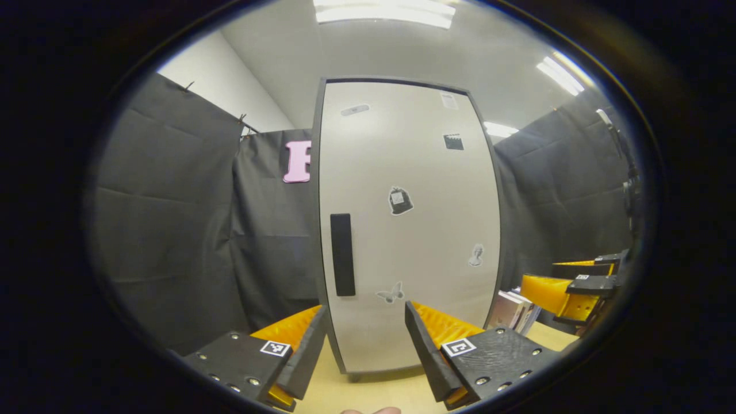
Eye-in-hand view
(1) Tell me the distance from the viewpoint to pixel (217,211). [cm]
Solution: 44 cm.
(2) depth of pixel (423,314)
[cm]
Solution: 11 cm.
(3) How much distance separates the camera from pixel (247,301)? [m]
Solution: 0.45 m.
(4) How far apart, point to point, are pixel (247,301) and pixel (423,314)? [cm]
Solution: 62 cm.
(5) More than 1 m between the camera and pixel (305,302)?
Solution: No.
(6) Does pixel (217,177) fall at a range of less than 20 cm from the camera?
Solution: No.
